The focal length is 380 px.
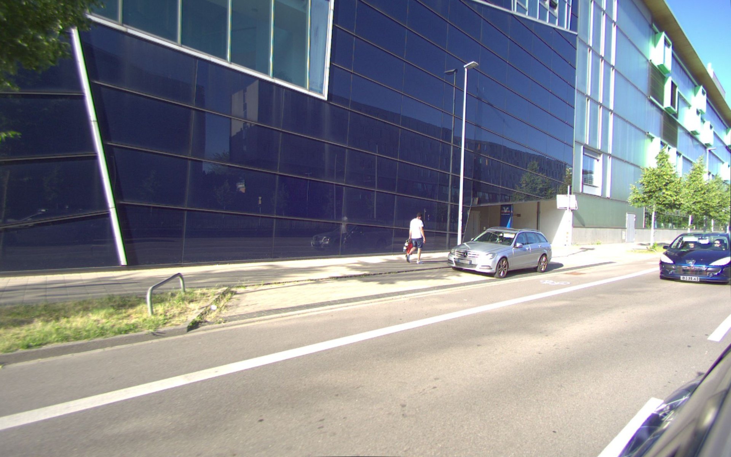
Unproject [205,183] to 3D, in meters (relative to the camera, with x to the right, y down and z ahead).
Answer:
(-4.39, -1.10, 10.70)

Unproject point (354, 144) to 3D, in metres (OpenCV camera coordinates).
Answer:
(-0.24, -2.86, 14.15)

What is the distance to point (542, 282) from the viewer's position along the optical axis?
34.7ft

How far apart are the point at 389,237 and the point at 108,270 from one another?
9.59 metres

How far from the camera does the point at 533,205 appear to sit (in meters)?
29.1

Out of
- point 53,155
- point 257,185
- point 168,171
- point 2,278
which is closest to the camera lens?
point 2,278

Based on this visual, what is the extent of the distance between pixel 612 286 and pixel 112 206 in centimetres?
1274

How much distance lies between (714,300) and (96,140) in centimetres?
1428

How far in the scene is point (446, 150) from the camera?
1762 cm

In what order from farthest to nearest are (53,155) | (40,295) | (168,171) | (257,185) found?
(257,185) > (168,171) > (53,155) > (40,295)

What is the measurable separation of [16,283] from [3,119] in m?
3.39

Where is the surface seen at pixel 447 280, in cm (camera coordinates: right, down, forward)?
(238, 149, 1033)

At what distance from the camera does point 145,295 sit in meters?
6.93

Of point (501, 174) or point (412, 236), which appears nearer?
point (412, 236)

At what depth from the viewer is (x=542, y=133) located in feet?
77.4

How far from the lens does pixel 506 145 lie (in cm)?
2094

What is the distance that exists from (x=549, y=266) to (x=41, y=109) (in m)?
16.1

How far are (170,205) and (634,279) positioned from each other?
13.4m

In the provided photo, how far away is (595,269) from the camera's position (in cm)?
1409

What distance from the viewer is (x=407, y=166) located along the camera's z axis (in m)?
16.0

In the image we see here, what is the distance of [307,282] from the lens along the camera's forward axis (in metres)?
9.06

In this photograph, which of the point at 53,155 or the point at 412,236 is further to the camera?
the point at 412,236

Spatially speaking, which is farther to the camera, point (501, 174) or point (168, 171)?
point (501, 174)
